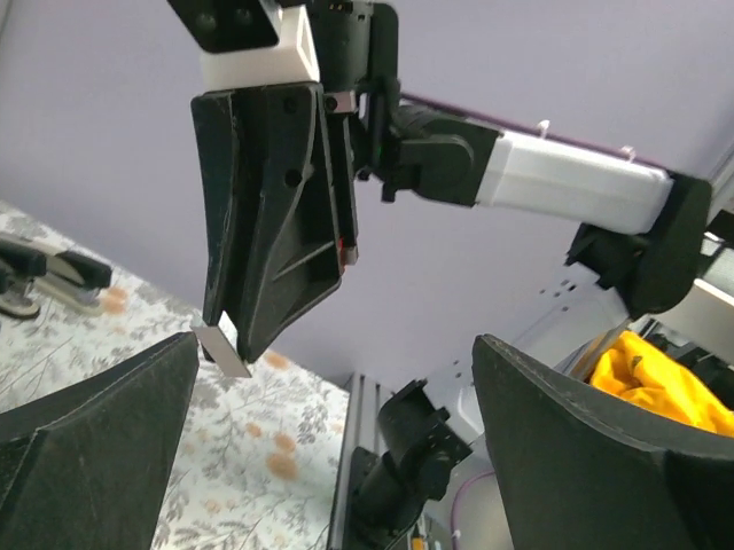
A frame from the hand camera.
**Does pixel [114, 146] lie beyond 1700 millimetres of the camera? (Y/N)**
N

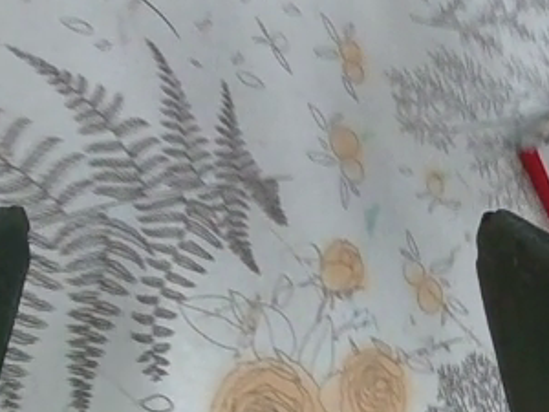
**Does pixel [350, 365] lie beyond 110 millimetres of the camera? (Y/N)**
Y

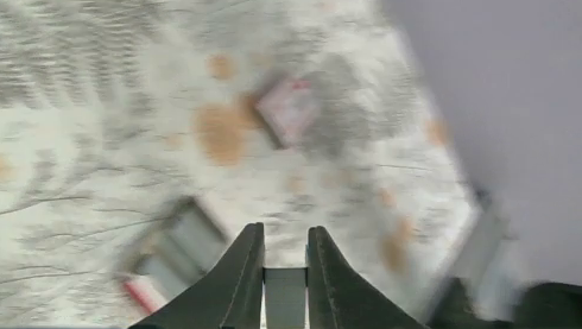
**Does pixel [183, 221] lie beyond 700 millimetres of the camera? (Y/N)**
N

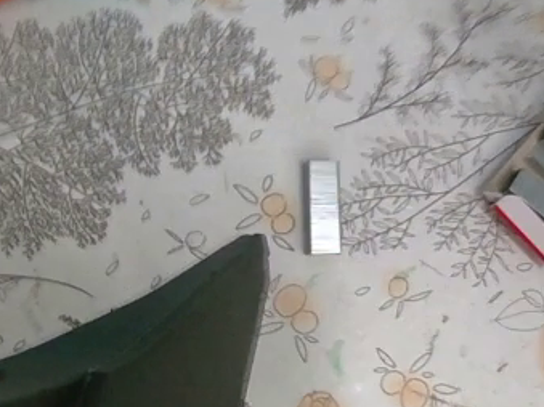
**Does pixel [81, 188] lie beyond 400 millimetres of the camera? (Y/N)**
N

